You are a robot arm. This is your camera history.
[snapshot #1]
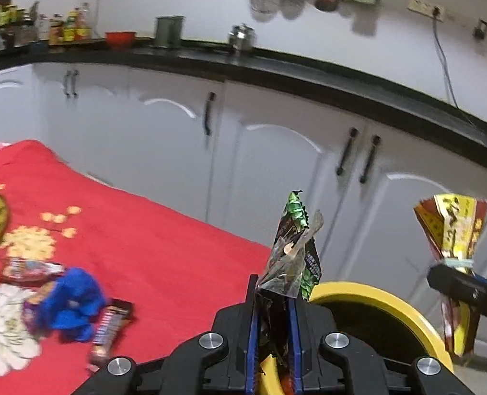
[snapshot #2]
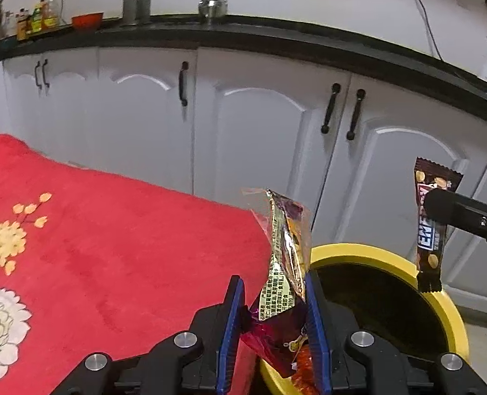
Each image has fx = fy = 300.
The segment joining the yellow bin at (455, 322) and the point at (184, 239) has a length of 35.3 centimeters.
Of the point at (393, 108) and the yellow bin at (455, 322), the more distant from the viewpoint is the point at (393, 108).
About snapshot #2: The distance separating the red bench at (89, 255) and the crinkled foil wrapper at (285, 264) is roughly 23.2 centimeters.
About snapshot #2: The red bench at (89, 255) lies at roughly 26.6 centimeters from the camera.
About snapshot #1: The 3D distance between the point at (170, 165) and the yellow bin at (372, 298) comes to 77.6 centimeters.
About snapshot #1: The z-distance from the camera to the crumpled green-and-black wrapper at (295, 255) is 9.7 centimeters.
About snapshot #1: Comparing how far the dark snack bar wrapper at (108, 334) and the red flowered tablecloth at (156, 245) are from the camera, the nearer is the dark snack bar wrapper.
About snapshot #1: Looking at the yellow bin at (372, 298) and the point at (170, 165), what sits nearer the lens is the yellow bin at (372, 298).
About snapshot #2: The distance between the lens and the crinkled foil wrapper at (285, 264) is 11.5 centimeters.
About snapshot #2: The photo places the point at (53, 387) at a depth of 15.1 centimeters.
